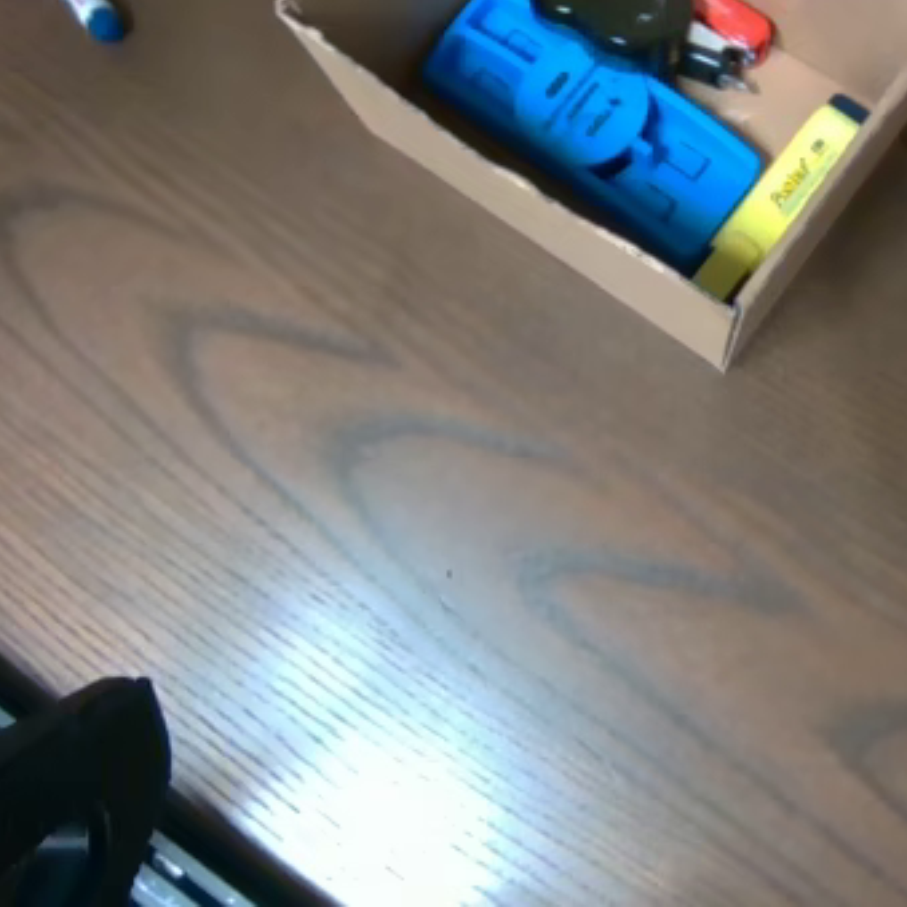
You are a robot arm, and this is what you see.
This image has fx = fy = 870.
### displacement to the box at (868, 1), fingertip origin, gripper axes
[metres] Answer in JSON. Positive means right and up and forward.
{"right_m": 0.109, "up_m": 0.080, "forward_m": 0.280}

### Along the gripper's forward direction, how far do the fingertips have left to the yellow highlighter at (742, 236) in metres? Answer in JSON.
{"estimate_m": 0.273}

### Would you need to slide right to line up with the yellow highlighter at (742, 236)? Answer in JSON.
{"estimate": true}

